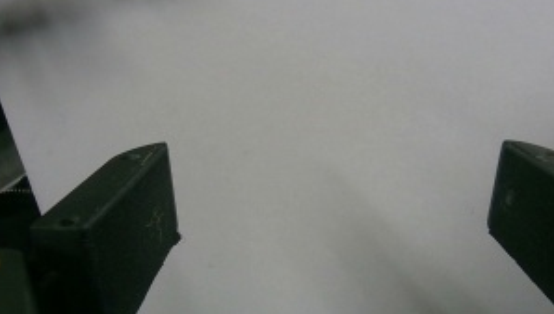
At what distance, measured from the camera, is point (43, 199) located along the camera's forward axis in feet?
0.751

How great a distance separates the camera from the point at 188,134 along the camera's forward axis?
0.229 m

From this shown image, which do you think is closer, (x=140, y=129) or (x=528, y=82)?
(x=528, y=82)

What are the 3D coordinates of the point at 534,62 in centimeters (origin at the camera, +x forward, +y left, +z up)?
(19.1, -12.6, 4.7)

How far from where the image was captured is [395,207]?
0.542 ft

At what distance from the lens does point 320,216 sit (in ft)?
0.567

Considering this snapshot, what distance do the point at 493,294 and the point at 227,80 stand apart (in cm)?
18.1

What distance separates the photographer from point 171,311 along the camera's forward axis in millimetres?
166

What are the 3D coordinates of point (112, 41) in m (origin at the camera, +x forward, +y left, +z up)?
(0.313, 0.122, 0.086)

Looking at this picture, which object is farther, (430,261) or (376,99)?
(376,99)

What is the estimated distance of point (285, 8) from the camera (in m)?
0.279

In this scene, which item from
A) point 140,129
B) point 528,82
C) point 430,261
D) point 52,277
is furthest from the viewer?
point 140,129

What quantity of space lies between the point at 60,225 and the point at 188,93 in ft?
0.622

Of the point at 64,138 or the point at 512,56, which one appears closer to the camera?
the point at 512,56

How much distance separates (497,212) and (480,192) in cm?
6.6

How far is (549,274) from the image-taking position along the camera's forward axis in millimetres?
80

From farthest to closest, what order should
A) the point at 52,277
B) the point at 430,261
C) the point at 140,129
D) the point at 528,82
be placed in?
the point at 140,129 > the point at 528,82 > the point at 430,261 > the point at 52,277

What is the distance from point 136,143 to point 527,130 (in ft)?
0.657

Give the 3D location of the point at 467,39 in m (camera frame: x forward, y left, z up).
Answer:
(0.213, -0.103, 0.063)

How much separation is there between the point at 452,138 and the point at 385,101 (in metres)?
0.040

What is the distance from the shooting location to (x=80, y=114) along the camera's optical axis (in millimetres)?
269

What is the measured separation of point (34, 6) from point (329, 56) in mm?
305

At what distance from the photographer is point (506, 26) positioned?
0.211m
